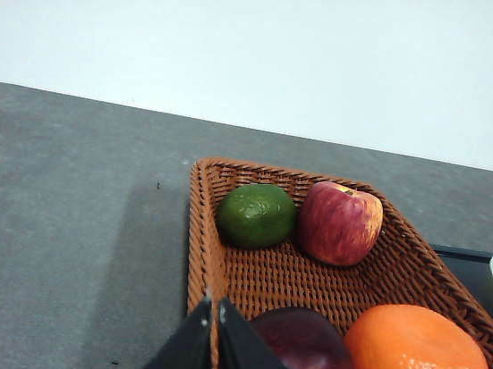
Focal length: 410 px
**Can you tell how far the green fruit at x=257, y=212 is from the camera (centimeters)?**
Approximately 34.3 cm

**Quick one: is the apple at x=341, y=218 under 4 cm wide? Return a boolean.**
False

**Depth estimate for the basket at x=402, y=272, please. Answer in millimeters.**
Approximately 335 mm

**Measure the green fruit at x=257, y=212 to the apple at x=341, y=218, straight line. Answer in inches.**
Approximately 2.8 in

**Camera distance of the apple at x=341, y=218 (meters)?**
Approximately 0.339 m

